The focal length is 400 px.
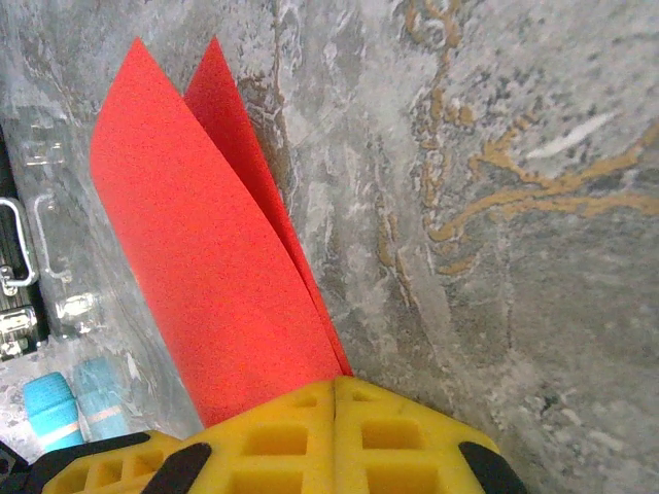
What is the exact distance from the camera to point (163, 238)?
0.139m

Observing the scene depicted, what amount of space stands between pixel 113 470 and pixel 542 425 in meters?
0.151

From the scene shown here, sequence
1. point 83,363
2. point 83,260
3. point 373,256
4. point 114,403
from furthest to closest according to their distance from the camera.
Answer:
point 83,363 → point 114,403 → point 83,260 → point 373,256

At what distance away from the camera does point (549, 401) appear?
0.197 ft

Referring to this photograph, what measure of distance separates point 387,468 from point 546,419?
25 mm

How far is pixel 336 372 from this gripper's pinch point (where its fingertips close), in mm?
6

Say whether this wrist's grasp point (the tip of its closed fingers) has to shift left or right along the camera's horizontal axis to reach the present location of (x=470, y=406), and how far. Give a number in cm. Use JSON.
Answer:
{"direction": "right", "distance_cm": 2.3}

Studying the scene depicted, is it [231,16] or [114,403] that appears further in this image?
[114,403]

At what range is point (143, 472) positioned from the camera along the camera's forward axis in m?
0.147

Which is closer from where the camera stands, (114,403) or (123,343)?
(123,343)

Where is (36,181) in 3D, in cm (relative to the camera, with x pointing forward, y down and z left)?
(35.8, -5.9, 26.5)

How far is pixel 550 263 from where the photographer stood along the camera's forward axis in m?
0.056

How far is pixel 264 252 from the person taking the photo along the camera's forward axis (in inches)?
4.05

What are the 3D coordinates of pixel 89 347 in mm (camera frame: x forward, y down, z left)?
(332, 83, 202)

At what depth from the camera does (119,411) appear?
0.294 metres

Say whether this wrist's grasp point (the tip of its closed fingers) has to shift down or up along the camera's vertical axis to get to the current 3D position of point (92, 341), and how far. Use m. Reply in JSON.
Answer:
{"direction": "down", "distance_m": 0.039}

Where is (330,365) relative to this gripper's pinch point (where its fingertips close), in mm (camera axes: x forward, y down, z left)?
(2, -7, 1)

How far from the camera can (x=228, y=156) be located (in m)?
0.108

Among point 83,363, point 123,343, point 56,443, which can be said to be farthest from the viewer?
point 56,443

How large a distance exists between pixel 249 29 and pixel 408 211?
6.0 cm

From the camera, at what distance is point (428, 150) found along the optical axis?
2.60 inches

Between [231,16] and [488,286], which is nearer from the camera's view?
[488,286]

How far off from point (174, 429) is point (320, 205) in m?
0.173

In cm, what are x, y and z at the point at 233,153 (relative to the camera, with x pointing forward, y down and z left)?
(10.6, -2.5, 2.6)

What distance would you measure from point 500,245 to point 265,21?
0.231 feet

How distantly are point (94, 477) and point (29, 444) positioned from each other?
65.1 cm

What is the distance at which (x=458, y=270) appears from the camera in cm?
6.7
